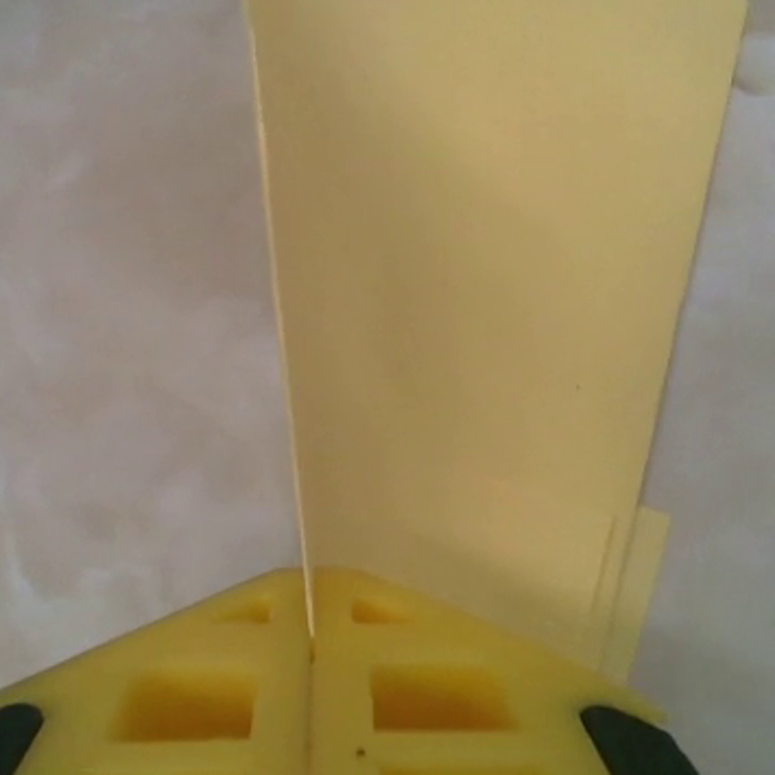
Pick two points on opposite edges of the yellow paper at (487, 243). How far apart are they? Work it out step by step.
Real size ≈ 6.7 cm
Endpoints: (266, 197), (685, 286)
Size in pixels = √((685 - 266)² + (286 - 197)²) = 428 px
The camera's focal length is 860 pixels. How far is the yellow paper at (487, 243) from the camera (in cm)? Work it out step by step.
Distance from the camera = focal length · real size / size in pixels = 860 · 6.7 / 428 = 13.5 cm
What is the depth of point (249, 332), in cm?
13.0
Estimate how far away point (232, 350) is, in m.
0.129
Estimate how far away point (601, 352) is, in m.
0.122
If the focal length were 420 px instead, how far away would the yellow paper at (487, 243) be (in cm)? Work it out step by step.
Distance from the camera = focal length · real size / size in pixels = 420 · 6.7 / 428 = 6.6 cm
